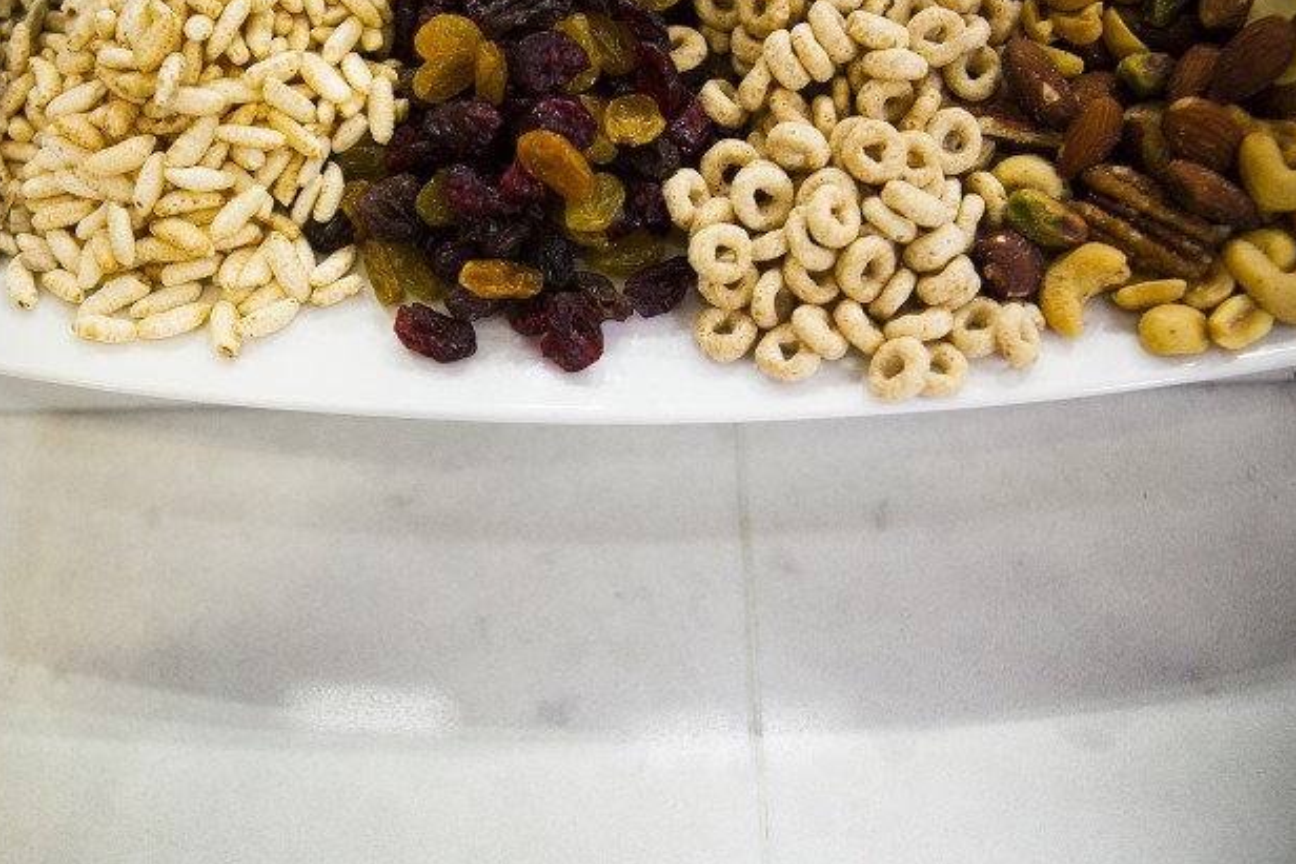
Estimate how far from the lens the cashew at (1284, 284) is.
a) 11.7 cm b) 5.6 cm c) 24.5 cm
c
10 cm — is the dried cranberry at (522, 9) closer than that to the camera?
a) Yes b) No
b
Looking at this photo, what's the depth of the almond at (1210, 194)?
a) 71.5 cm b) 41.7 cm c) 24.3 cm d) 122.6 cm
c
